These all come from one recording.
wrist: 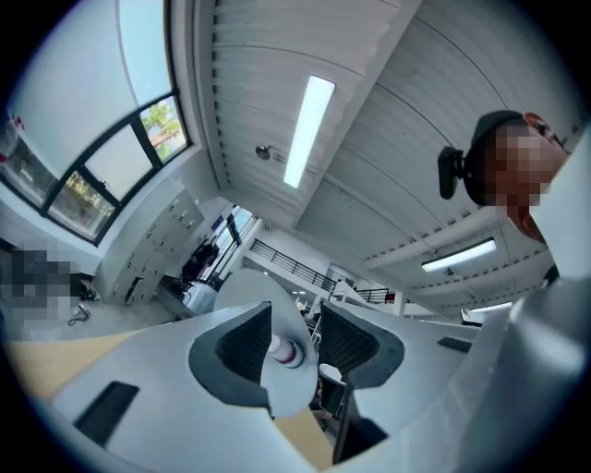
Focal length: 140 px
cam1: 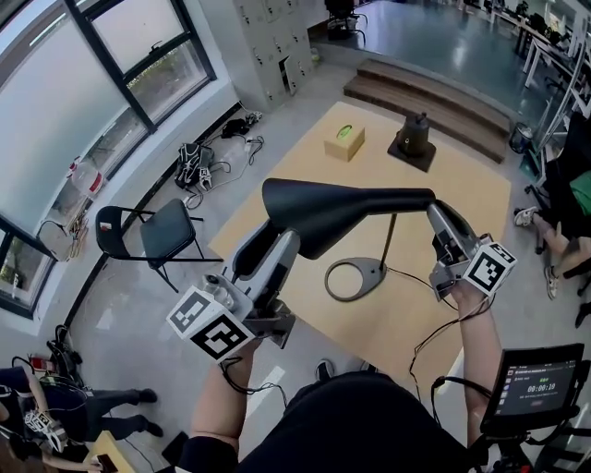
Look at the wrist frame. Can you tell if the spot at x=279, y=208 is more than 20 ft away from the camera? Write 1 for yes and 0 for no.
0
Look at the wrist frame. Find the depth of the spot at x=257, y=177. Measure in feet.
7.8 ft
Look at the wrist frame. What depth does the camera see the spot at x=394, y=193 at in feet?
4.9 ft
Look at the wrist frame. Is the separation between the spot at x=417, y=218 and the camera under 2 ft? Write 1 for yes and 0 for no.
0
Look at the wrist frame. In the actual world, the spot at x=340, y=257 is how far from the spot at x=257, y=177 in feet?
7.7 ft
